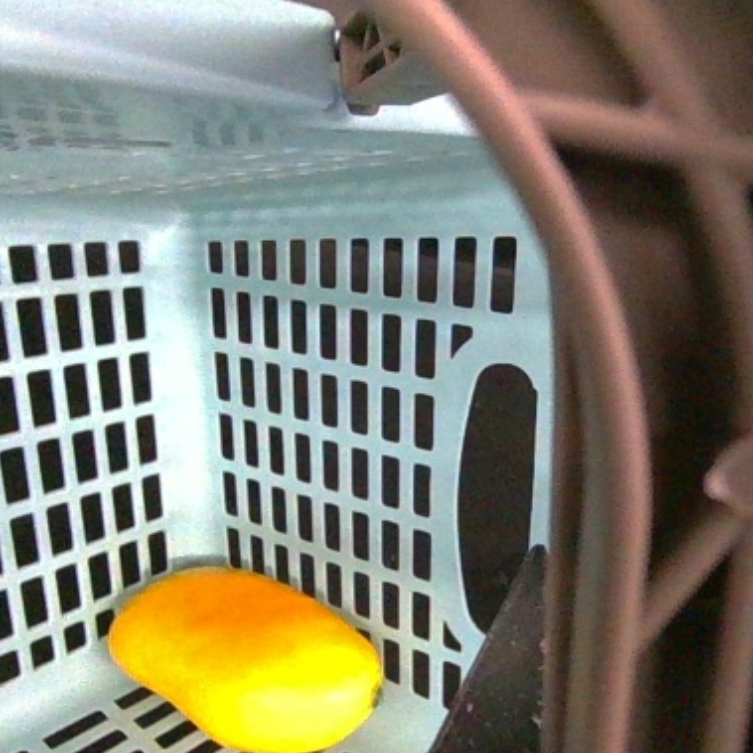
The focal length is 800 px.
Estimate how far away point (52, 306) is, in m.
0.286
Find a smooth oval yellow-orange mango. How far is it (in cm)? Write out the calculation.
Pixel: (271, 674)
Edges: (199, 723), (297, 593)
Apparent size = √((297 − 199)² + (723 − 593)²) = 163 px
True size ≈ 6.1 cm
Depth = focal length × true size / apparent size = 800 × 6.1 / 163 = 29.9 cm
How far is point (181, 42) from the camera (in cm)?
10.0
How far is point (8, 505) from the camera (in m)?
0.291
